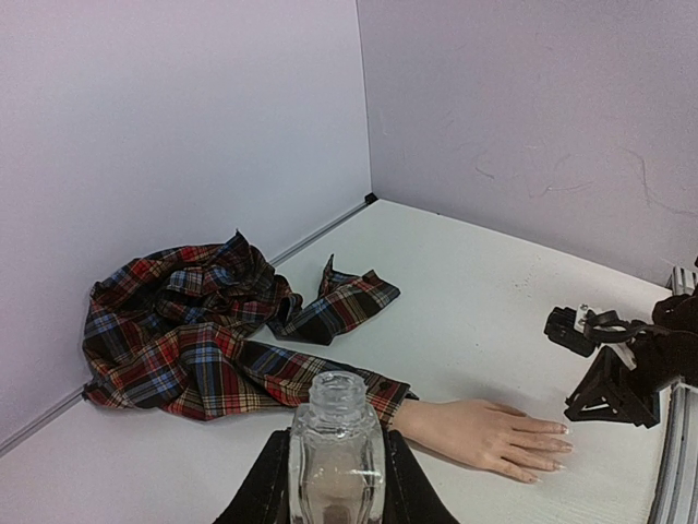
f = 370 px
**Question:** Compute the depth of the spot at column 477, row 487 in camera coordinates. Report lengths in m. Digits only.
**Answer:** 0.321

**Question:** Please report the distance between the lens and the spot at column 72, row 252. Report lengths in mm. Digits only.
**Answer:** 435

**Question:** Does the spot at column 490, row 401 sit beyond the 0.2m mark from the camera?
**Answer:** Yes

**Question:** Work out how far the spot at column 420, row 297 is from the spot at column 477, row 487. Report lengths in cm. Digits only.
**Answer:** 32.4

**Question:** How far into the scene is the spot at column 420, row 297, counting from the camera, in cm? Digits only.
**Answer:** 59.2

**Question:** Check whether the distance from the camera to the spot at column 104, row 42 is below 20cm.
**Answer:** No

